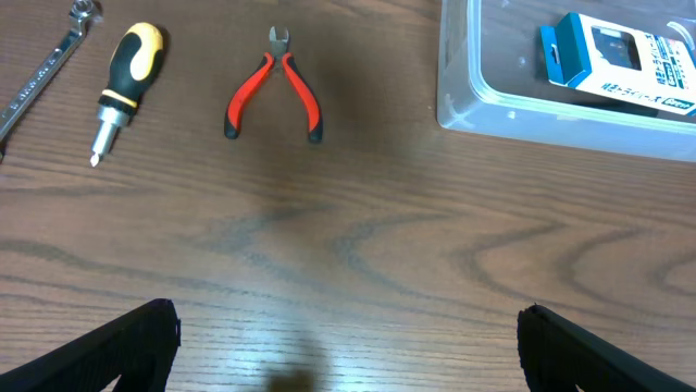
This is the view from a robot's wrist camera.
Prompt: To swap the pliers at (x=278, y=54) and the yellow-handled screwdriver at (x=138, y=54), which way should someone at the camera slide the yellow-handled screwdriver at (x=138, y=54), right or left?
[a] right [b] left
Response: a

Prompt: If this photo were flipped vertically, top to bottom, would the pliers at (x=278, y=54) be on the left or right side of the yellow-handled screwdriver at (x=138, y=54)?
[a] right [b] left
Response: a

